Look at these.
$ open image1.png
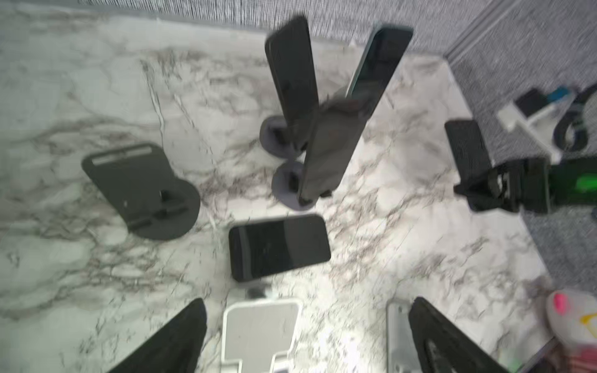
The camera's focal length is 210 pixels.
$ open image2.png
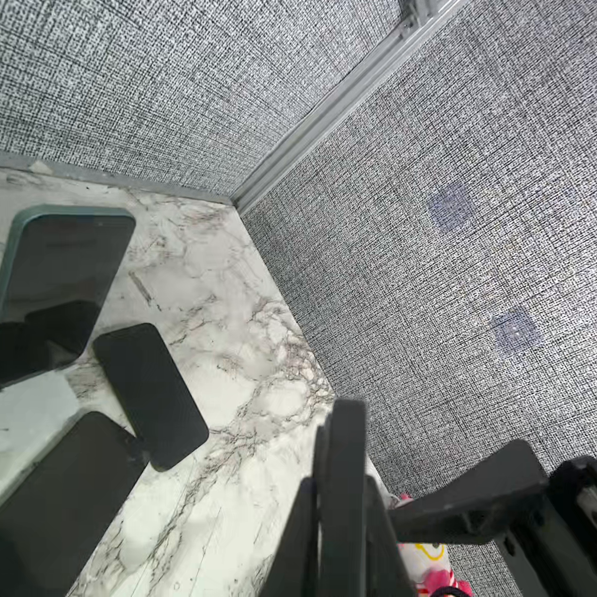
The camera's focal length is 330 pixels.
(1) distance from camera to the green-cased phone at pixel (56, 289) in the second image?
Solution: 8.7 inches
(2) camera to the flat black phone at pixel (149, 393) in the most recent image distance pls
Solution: 14.0 inches
